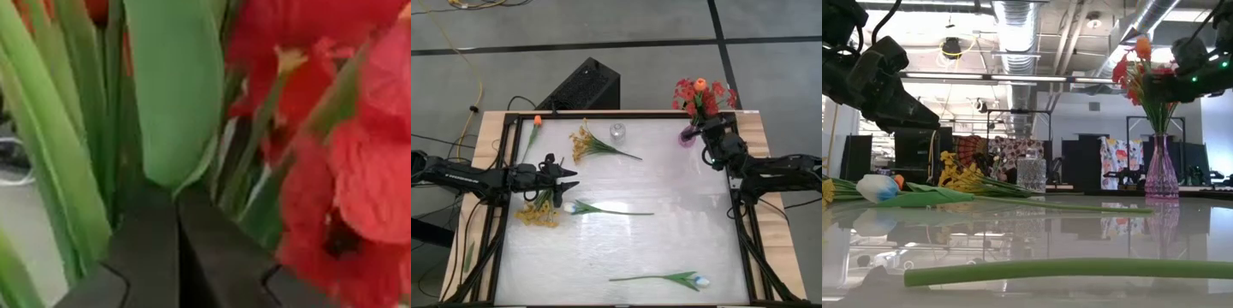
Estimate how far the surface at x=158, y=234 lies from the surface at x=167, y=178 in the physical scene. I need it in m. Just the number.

0.037

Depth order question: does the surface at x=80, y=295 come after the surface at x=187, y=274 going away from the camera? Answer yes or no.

no

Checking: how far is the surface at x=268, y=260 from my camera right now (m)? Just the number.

0.077

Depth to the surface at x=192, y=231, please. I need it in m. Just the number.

0.085

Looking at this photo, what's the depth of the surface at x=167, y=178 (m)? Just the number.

0.120

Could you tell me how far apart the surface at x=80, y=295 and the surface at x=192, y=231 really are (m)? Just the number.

0.024

